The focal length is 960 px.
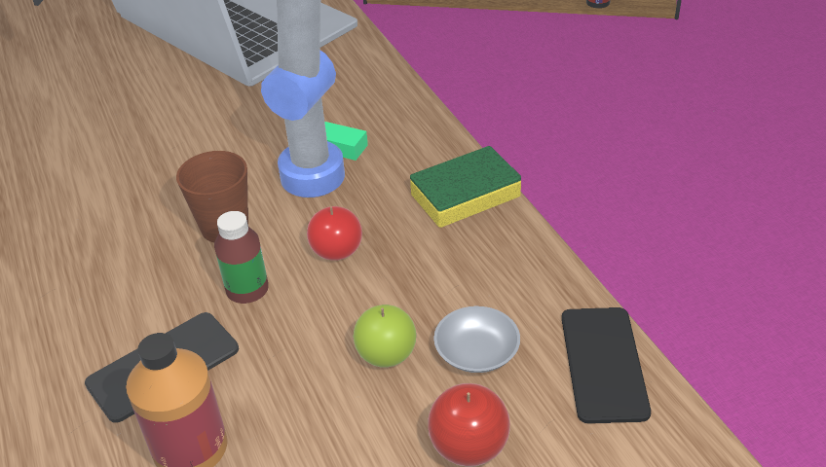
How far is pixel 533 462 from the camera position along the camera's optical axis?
86.6cm

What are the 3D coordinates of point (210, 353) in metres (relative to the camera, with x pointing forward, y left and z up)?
(0.968, 0.204, -0.122)

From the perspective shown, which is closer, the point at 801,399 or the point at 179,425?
the point at 179,425

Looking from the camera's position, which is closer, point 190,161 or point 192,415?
point 192,415

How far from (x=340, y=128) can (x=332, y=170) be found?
0.098 metres

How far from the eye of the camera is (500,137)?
89.72 inches

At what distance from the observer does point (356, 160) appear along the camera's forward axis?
1207mm

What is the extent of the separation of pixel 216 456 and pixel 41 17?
934 millimetres

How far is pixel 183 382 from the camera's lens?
80.9 centimetres

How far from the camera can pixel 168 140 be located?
1.256m

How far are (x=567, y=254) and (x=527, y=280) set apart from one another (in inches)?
2.43

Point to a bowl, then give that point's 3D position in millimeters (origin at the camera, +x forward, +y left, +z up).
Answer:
(476,339), at (972, -65, -107)

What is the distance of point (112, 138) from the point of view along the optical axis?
1.265m

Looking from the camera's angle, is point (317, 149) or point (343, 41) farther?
point (343, 41)

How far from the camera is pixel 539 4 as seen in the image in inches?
106.91

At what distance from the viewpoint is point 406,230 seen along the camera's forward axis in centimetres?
110.6

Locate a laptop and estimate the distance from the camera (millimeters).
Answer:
(216,35), 1301 millimeters

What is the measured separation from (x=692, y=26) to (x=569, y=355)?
190.0 cm

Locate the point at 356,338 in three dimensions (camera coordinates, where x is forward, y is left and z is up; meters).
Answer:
(0.932, 0.055, -0.102)
